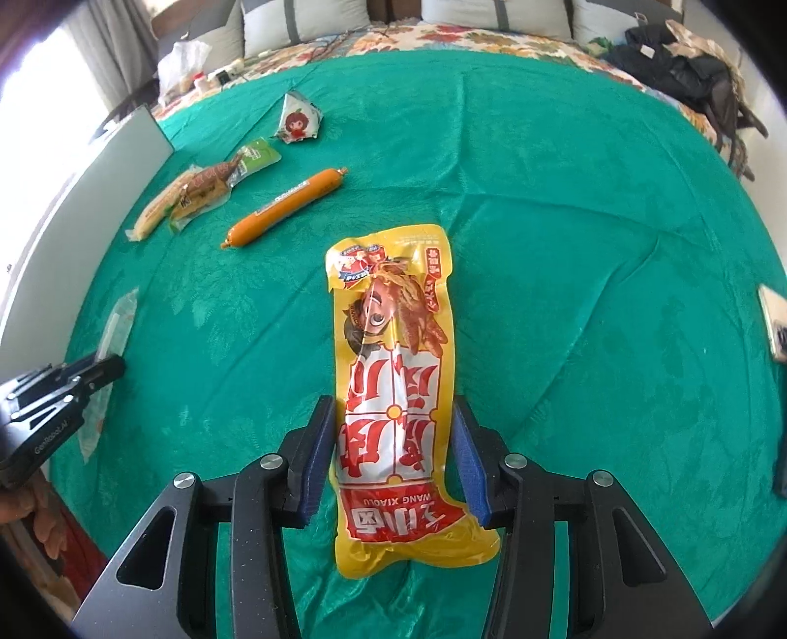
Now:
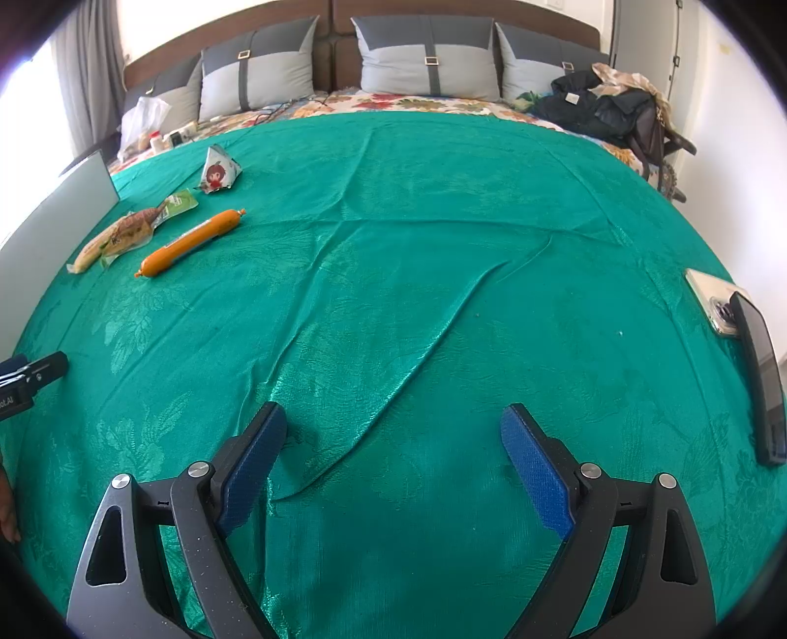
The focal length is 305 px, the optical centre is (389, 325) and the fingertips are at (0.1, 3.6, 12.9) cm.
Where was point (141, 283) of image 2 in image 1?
[229, 254]
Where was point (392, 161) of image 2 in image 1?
[497, 118]
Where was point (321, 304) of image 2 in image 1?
[465, 296]
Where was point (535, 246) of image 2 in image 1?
[645, 246]
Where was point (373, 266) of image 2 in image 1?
[507, 256]
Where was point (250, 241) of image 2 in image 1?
[360, 208]
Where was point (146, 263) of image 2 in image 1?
[235, 231]
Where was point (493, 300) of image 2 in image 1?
[615, 307]
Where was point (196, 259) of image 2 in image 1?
[296, 227]
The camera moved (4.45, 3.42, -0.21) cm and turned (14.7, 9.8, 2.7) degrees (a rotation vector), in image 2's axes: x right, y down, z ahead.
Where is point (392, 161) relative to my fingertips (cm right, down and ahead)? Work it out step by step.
Match in image 1: (497, 118)
Lens distortion: too large to triangulate
Depth ≈ 26.6 cm
Right of the camera ≈ 0.3 cm
Down from the camera ≈ -15.9 cm
Offset = (right, down, depth) − fingertips = (0.3, -15.9, 26.6) − (0.1, 3.6, 12.9) = (0.2, -19.5, 13.7) cm
Between the fingers? no
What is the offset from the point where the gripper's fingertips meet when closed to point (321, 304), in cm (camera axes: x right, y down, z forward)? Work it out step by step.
Match in image 1: (465, 296)
Lens distortion: small
Corrected for the turn = (465, 296) rotated by (-14.7, -9.8, -2.7) degrees = (412, 372)
Shift in x = 412 − 321 = 91 px
Pixels from centre = 412 − 389 = 23 px
Depth = (focal length × move right − pixels from centre × move ahead) ÷ shift = (305 × 4.45 − 23 × (-0.21)) ÷ 91 = (1357.25 − (-4.83)) ÷ 91 = 1362.08 ÷ 91 = 15.0 cm
Right of the camera = (x − centre x) × depth ÷ focal length = (321 − 389) × 15.0 ÷ 305 = -3.3 cm
Down from the camera = (y − centre y) × depth ÷ focal length = (304 − 325) × 15.0 ÷ 305 = -1.0 cm
Offset = (right, down, depth) − fingertips = (-3.3, -1.0, 15.0) − (0.1, 3.6, 12.9) = (-3.4, -4.6, 2.1) cm
Between the fingers? no
